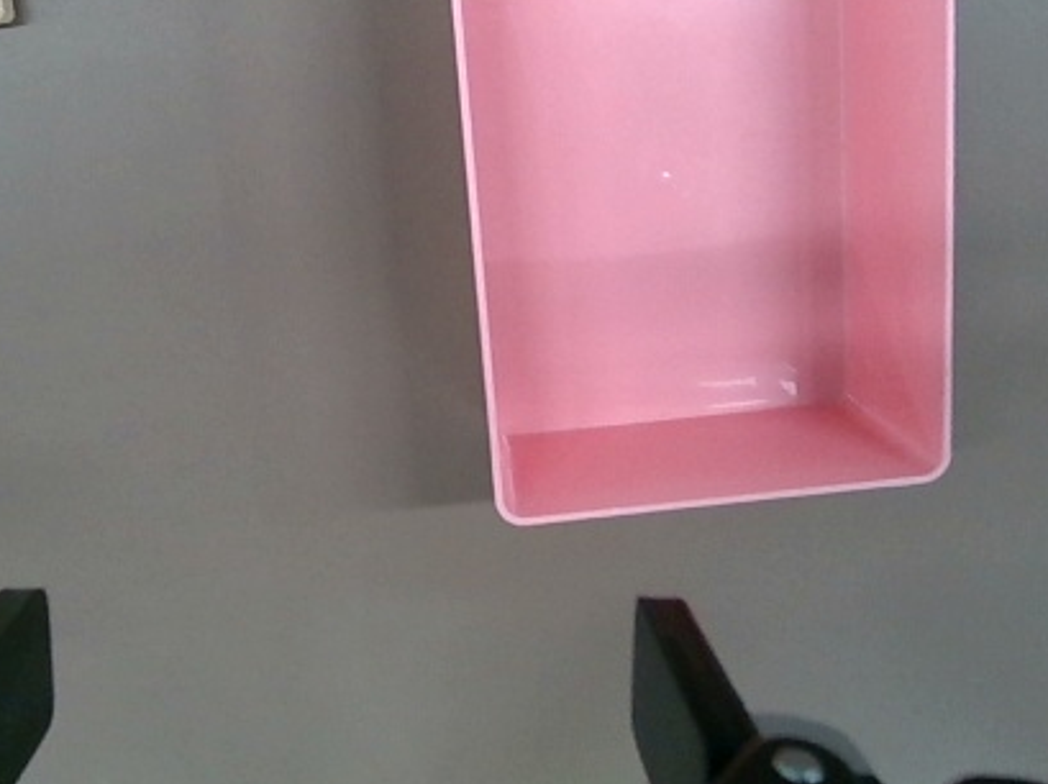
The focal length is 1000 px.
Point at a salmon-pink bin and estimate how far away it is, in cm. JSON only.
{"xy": [708, 47], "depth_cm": 57.1}
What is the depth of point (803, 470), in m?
0.539
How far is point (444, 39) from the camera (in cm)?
56.8
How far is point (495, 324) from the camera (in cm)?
60.0
